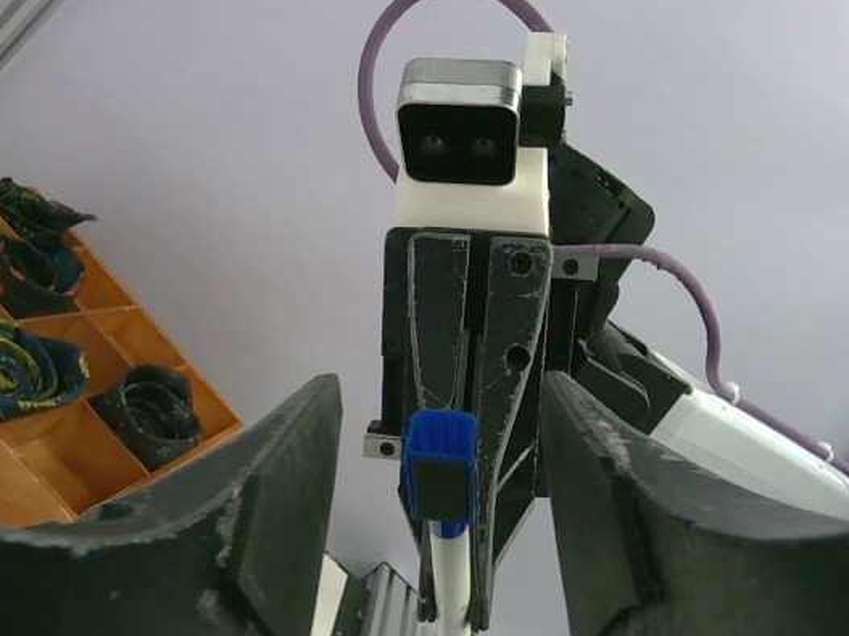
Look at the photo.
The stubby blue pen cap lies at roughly 12 centimetres from the camera.
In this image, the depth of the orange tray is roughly 50 centimetres.
